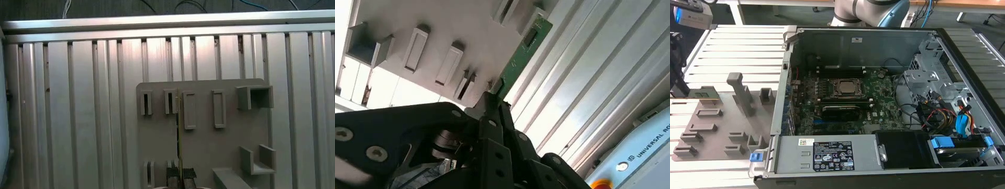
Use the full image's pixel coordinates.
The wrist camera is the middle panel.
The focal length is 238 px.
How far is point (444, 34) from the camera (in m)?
0.30
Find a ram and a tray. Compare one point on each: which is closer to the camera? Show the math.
Ram: at (522, 54), depth ≈ 15.8 cm
Tray: at (449, 15), depth ≈ 28.5 cm
Comparison: 15.8 < 28.5
Answer: ram
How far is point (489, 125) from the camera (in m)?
0.12
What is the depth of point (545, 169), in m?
0.10
